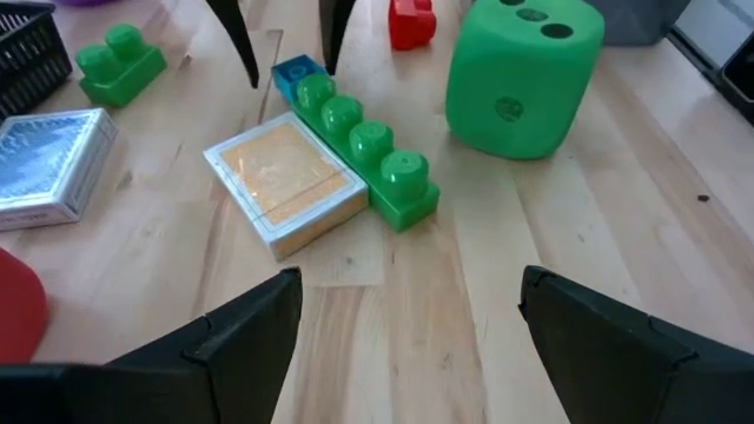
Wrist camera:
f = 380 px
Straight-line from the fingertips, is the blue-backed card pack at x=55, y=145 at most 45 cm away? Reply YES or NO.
YES
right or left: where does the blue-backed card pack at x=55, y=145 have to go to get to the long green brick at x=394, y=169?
right
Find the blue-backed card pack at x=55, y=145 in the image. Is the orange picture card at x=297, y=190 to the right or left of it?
right
